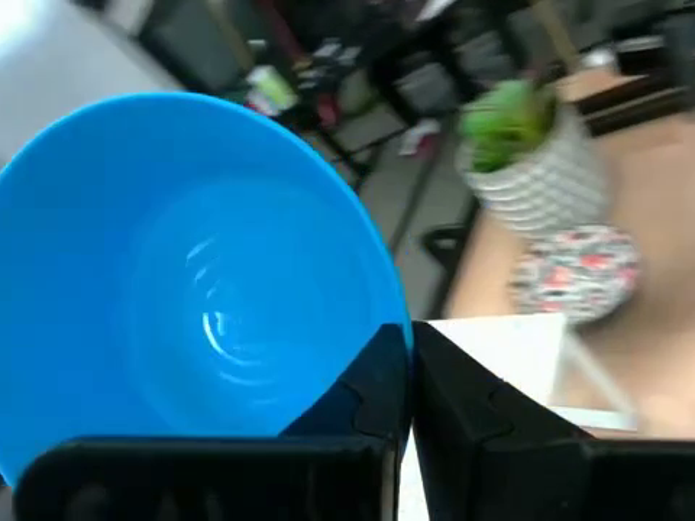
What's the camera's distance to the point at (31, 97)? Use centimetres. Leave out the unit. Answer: 299.6
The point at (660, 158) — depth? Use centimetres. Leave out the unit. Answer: 52.3
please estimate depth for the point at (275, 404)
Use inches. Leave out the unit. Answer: 5.7
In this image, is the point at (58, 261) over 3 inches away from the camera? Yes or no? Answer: Yes
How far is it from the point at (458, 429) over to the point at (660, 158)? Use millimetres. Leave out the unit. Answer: 589
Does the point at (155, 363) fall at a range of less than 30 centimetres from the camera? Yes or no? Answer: Yes
